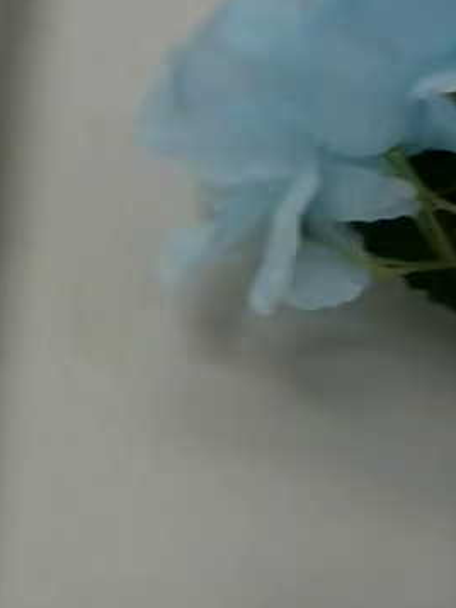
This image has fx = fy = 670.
Q1. Distance, the surface at (147, 321) to the surface at (222, 535)? (Unit: centimetres) Answer in JSON.
A1. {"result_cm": 6.0}

Q2. How far off is the surface at (189, 300) from whoever took this picture? (Unit: centimetres) Answer in JSON.
A2. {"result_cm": 17.8}

Q3. Find the depth of the surface at (165, 414). (Unit: centimetres) Answer in JSON.
A3. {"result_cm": 17.7}

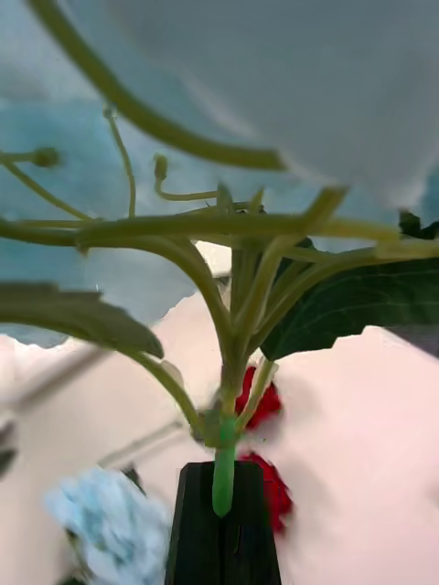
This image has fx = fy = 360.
Q4. Distance, the surface at (123, 508) to the surface at (152, 544)? (Unit: centimetres) Answer in JSON.
A4. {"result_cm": 4.6}

Q5. How far off is the surface at (277, 409) from whoever took this picture? (Unit: centimetres) Answer in JSON.
A5. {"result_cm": 46.1}

Q6. Find the depth of the surface at (376, 544). (Unit: centimetres) Answer in JSON.
A6. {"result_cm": 33.7}

